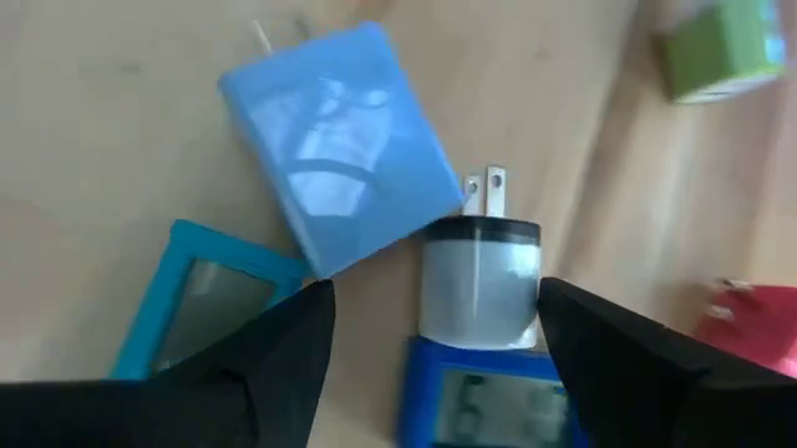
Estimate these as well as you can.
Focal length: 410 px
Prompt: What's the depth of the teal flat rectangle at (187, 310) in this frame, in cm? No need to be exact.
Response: 10 cm

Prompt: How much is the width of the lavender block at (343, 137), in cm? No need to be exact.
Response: 4 cm

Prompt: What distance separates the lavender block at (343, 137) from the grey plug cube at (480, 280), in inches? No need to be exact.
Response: 2 in

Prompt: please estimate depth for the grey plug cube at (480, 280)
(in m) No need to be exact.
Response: 0.11 m

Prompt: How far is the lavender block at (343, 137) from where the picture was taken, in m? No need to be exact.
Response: 0.10 m

